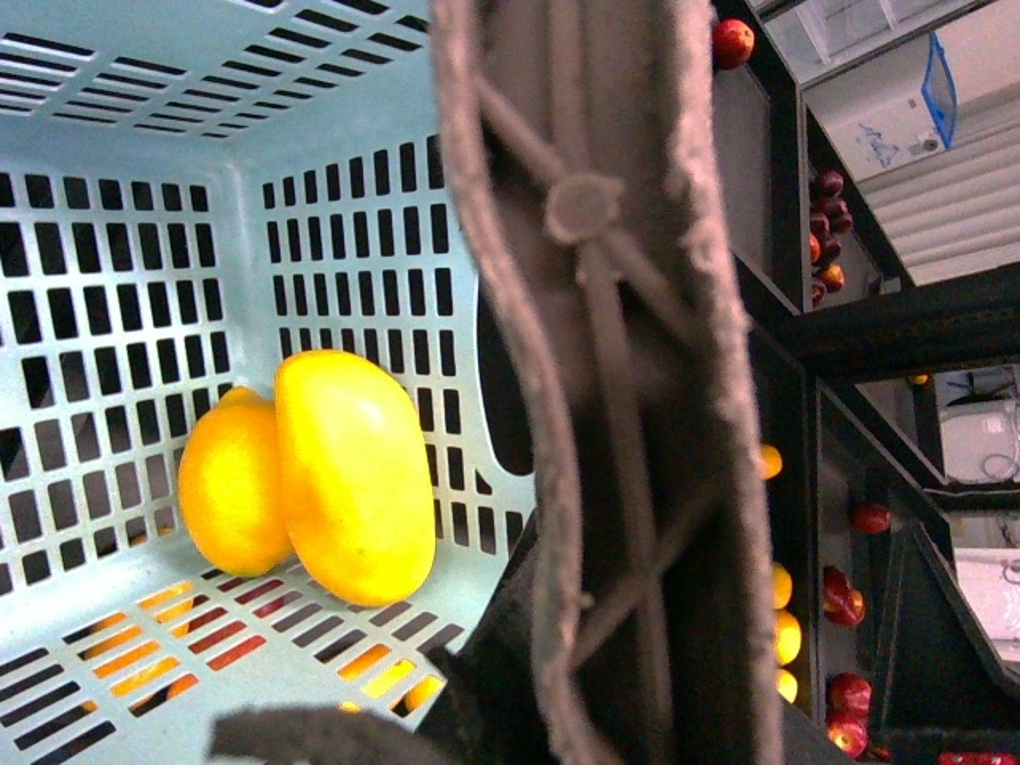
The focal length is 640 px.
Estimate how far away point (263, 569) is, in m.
0.290
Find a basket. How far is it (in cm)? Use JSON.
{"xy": [225, 200], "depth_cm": 31.4}
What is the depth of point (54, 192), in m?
0.251
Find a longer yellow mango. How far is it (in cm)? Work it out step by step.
Position in the image: (356, 485)
Edges: (280, 481), (430, 473)
Span in pixels = √((430 - 280)² + (481 - 473)²) = 150 px
Real span ≈ 6.3 cm
Depth = focal length × real span / span in pixels = 640 × 6.3 / 150 = 26.9 cm
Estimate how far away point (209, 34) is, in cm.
19.2
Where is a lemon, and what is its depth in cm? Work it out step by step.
Position in the image: (228, 478)
Edges: (178, 490), (278, 477)
Span in pixels = √((278 - 178)² + (490 - 477)²) = 101 px
Real span ≈ 4.6 cm
Depth = focal length × real span / span in pixels = 640 × 4.6 / 101 = 29.1 cm
